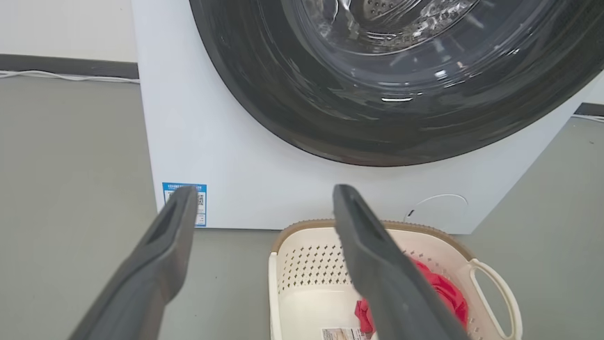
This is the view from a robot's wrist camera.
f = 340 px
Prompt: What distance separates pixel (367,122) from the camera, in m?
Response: roughly 0.432 meters

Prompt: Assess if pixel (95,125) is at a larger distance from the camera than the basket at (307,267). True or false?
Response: true

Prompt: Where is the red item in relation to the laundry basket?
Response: Inside the basket

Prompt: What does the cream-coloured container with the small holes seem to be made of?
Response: Plastic

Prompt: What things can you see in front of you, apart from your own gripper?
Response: A washing machine, a basket, a red item, a blue-and-white sticker and a cable

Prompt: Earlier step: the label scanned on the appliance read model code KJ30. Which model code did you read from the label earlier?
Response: KJ30

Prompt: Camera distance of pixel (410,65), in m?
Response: roughly 0.424 meters

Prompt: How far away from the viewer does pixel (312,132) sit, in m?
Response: roughly 0.427 meters

